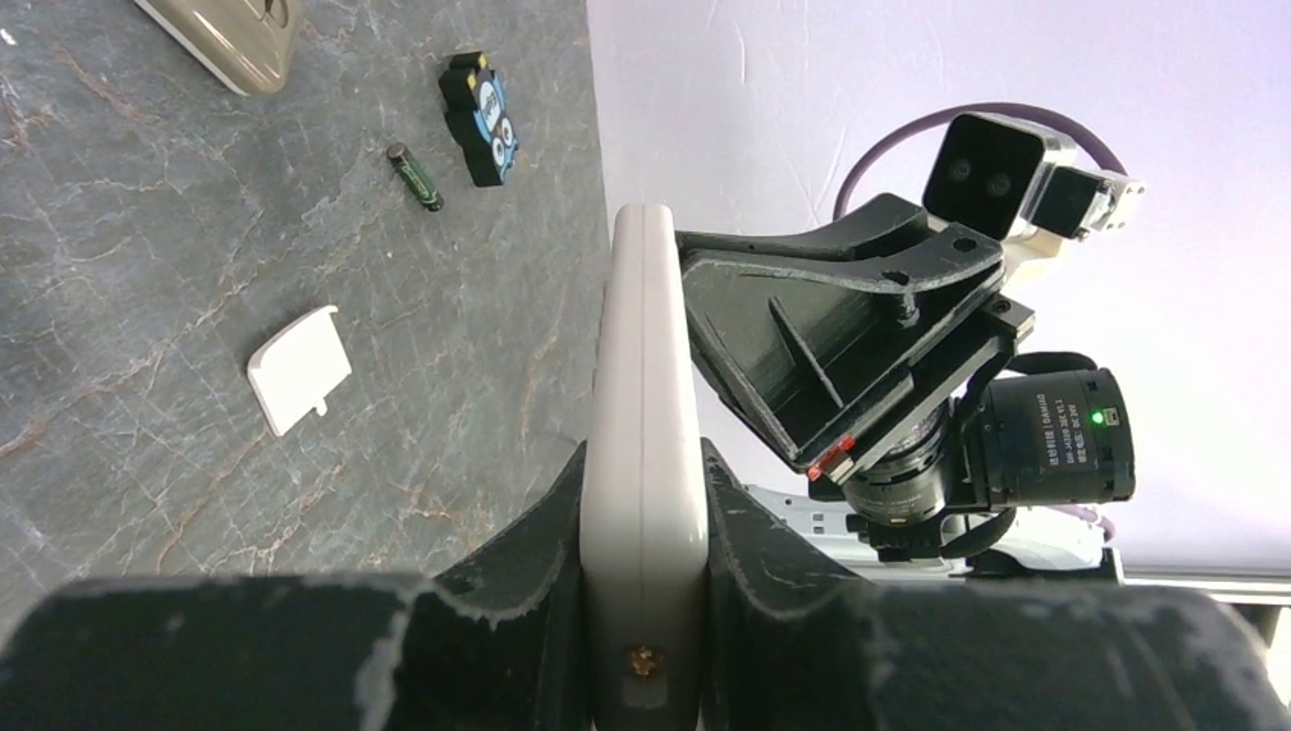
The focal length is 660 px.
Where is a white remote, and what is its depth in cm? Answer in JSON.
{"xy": [641, 381], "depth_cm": 11.0}
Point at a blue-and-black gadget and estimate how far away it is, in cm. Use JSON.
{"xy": [481, 119], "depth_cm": 38.8}
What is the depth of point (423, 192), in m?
0.346
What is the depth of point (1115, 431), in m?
0.256
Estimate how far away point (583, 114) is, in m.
0.679
